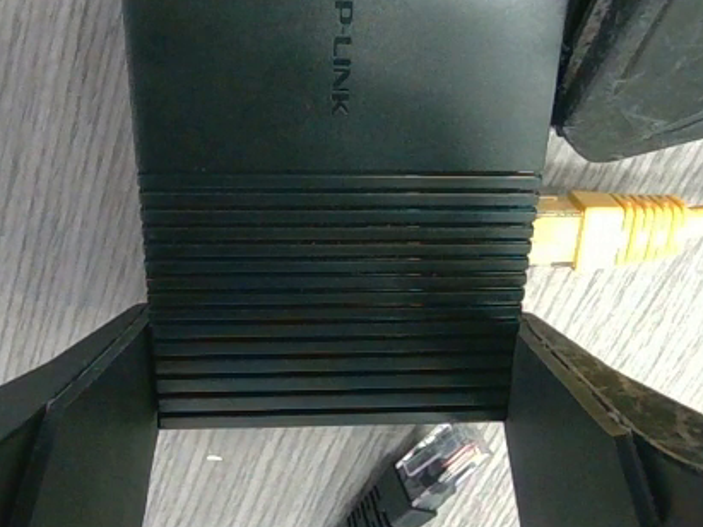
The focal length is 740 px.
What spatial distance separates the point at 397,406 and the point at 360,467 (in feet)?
0.172

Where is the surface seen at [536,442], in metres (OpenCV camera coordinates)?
(0.029, 0.028, 0.116)

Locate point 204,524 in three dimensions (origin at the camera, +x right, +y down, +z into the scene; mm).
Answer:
(-36, 64, 185)

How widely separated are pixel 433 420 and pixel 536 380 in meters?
0.028

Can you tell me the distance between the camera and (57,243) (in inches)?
5.73

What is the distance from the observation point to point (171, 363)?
5.06 inches

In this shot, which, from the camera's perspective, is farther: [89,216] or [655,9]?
[89,216]

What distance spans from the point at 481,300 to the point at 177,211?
53 millimetres

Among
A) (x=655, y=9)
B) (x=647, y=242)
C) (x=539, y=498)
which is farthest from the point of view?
(x=647, y=242)

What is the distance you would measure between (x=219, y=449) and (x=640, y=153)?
11.3 centimetres

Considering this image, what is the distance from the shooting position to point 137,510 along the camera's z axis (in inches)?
4.96

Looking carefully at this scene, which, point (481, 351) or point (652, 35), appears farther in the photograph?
point (481, 351)

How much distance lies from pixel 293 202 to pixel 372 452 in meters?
0.084

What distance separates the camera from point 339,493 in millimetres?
185

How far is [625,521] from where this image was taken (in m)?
0.081

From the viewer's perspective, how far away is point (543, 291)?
164 mm

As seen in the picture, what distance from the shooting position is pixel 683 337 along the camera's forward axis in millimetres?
174

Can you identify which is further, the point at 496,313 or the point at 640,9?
the point at 496,313

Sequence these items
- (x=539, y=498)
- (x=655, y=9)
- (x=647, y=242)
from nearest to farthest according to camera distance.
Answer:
(x=655, y=9) → (x=539, y=498) → (x=647, y=242)

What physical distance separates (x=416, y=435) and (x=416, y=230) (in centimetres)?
7.5

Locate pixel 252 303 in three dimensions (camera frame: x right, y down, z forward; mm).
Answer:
(-17, 7, 124)

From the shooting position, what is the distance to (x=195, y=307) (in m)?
0.125

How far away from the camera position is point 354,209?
0.119 metres
